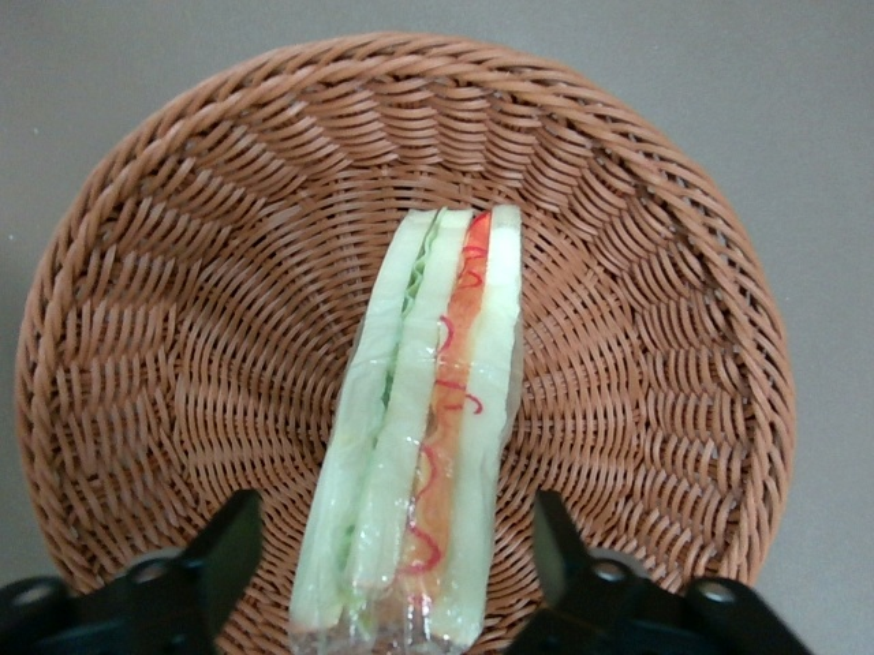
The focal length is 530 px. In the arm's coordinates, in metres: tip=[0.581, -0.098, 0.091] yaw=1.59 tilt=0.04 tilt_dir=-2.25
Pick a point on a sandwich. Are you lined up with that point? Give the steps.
Sandwich: pixel (422, 437)
Going straight down, the gripper lands at: (401, 504)
Gap right in the image ≈ 0.009 m
Gap up in the image ≈ 0.027 m
Image right, in the arm's axes = (cos(yaw), sin(yaw)) = (cos(1.59), sin(1.59)) = (-0.019, 1.000)
Image up, in the arm's axes = (-sin(yaw), cos(yaw)) = (-1.000, -0.019)
Move = gap right * image right + gap up * image up = 0.009 * (-0.019, 1.000) + 0.027 * (-1.000, -0.019) = (-0.027, 0.008) m
Target = tip + move = (0.581, -0.098) + (-0.027, 0.008) = (0.554, -0.090) m
Length of the move = sqrt((-0.027)^2 + 0.008^2) = 0.028 m
Lined up (within 0.02 m)? 0.028 >= 0.02, so no
